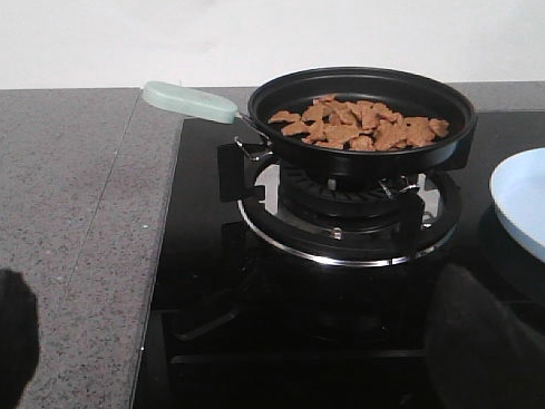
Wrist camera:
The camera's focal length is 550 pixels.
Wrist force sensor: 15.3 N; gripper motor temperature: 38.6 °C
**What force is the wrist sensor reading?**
15.3 N

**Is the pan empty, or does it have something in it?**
It has brown pieces in it

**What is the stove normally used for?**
It is used for heating and cooking food.

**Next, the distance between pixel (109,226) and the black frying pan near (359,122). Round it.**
21 cm.

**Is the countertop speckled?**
Yes, it is

